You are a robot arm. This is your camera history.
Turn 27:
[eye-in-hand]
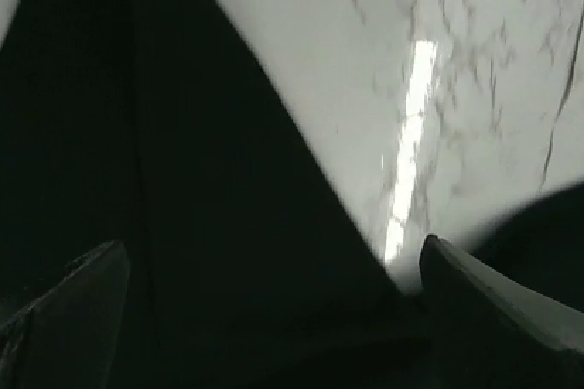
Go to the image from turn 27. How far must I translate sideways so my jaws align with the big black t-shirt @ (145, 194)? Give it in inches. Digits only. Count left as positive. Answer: +1.9
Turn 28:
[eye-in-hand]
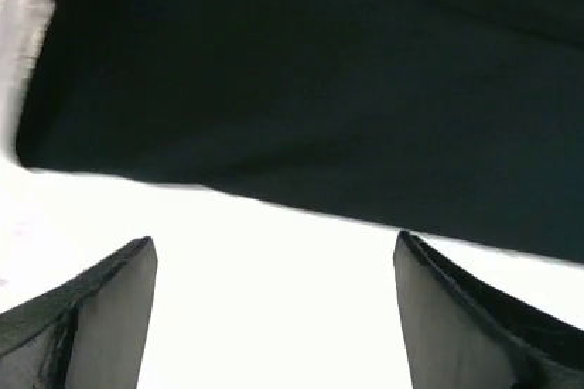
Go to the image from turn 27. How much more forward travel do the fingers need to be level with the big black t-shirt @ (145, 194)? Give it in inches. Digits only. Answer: 1.8
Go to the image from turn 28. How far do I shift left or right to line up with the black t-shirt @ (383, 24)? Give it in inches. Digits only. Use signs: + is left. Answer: -1.4
